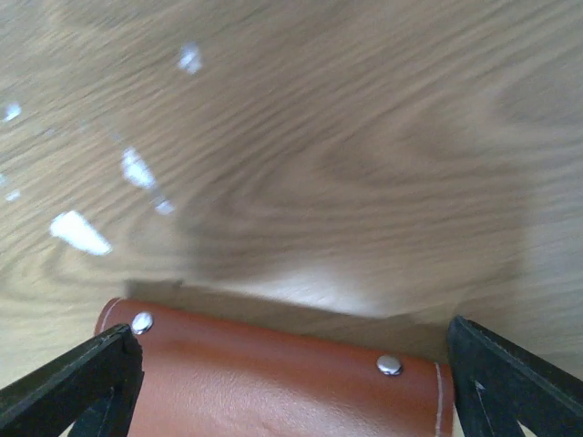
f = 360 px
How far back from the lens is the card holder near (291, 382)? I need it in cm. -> 9.6 cm
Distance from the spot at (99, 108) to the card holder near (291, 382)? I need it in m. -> 0.096 m
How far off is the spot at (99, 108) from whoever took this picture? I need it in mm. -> 105 mm
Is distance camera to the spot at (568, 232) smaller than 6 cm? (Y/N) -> N
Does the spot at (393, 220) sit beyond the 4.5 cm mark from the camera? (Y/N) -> Y
